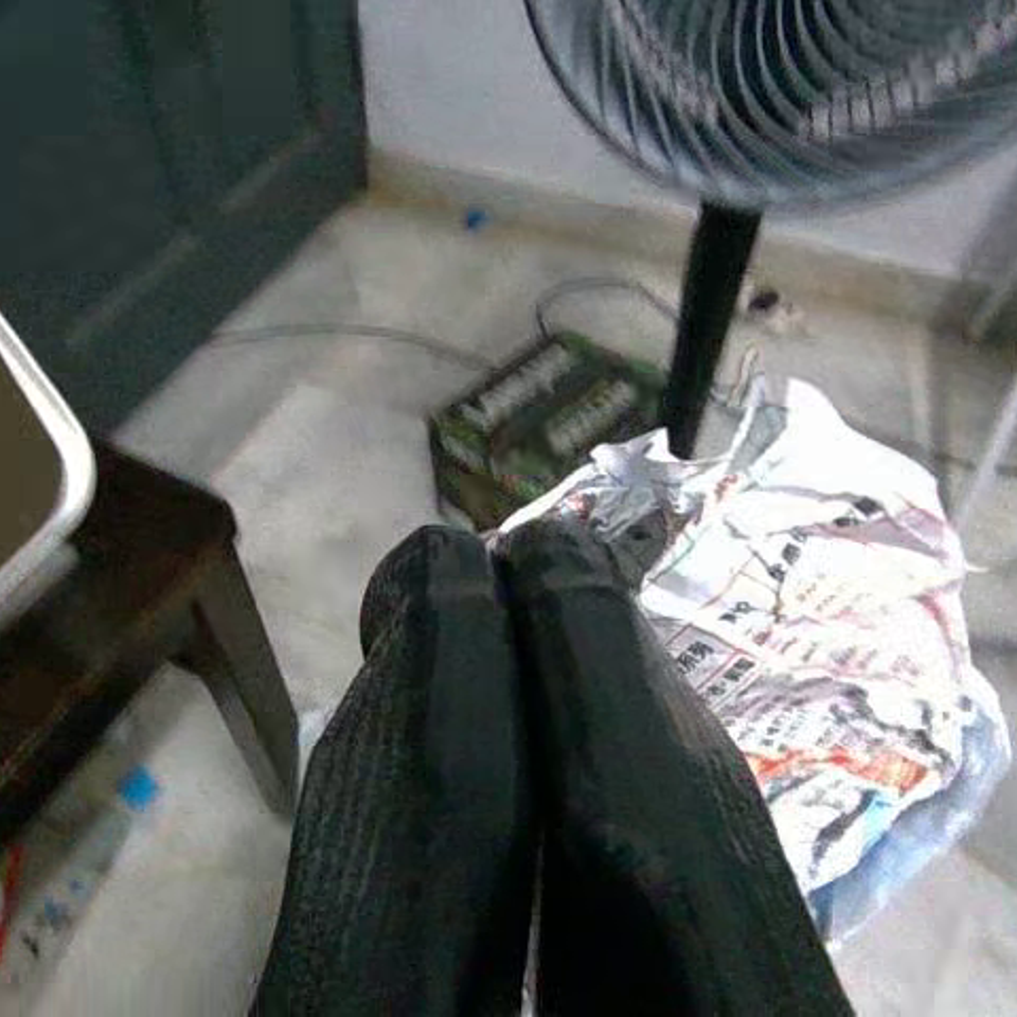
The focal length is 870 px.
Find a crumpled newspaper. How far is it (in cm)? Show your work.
Position in the image: (808, 575)
Edges: (684, 462), (970, 824)
Size in the image = √((970 - 684)² + (824 - 462)²) = 461 px
Actual size ≈ 6.3 cm
Depth = focal length × actual size / size in the image = 870 × 6.3 / 461 = 11.9 cm
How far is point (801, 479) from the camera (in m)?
0.116
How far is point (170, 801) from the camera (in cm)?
79.4
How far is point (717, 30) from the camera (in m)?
0.374
